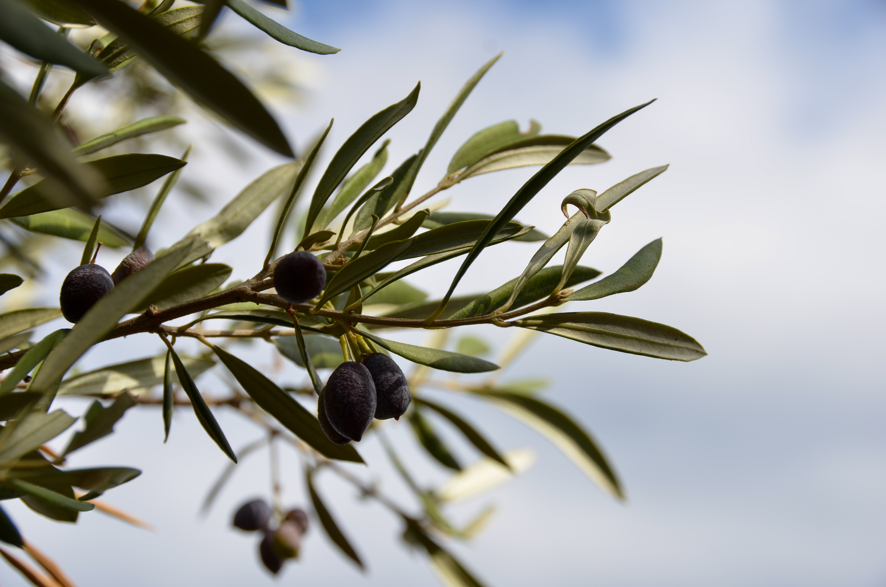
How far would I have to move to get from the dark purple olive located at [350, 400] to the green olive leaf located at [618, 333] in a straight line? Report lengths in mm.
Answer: 74 millimeters
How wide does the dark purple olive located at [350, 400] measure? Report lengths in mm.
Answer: 13 millimeters
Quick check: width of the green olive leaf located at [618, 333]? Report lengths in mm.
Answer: 9 millimeters
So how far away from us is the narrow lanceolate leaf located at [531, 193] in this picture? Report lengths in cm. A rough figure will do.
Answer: 21 centimeters
